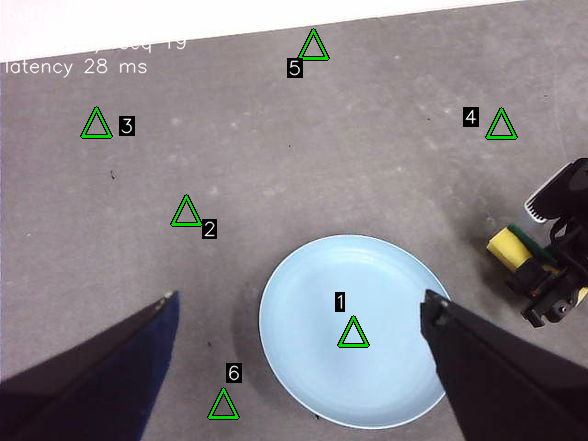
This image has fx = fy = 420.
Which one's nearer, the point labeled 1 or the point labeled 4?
The point labeled 1

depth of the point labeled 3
59.8 centimeters

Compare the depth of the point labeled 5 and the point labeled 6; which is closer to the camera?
The point labeled 6

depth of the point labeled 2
51.8 centimeters

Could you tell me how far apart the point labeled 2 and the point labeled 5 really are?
42.1 centimeters

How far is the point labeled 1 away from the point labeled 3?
46.0 centimeters

